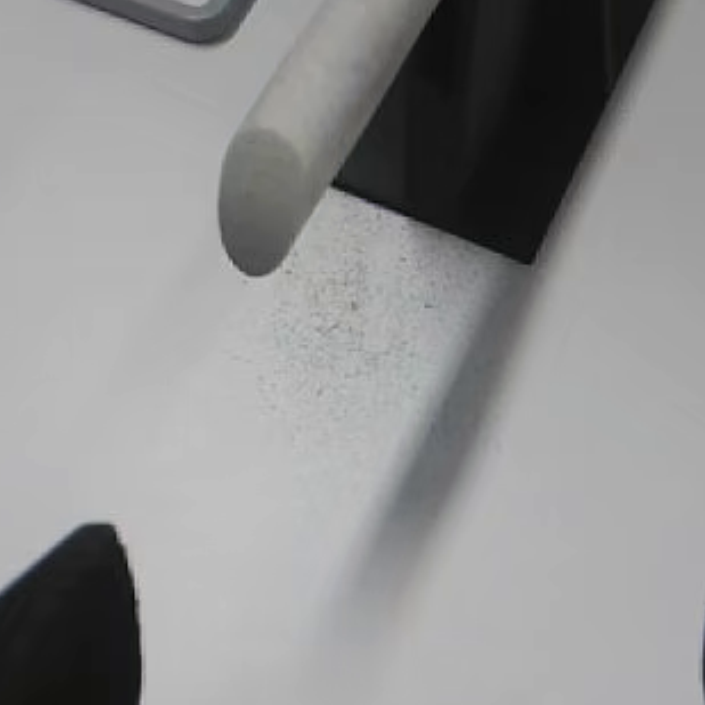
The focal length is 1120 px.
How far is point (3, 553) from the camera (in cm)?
33.2
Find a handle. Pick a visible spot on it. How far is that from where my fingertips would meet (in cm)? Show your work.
Where the fingertips would meet: pixel (432, 609), depth ≈ 12.1 cm
Handle: pixel (304, 126), depth ≈ 21.7 cm
Ahead = object depth - fingertip depth = 21.7 - 12.1 = 9.6 cm
Right of the fingertips ≈ -2.6 cm
Down from the fingertips ≈ -7.3 cm
Total distance = √(ahead² + right² + down²) = √(9.6² + (-2.6)² + (-7.3)²) = 12.3 cm
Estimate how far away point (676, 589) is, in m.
0.337
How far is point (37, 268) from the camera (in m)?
0.371
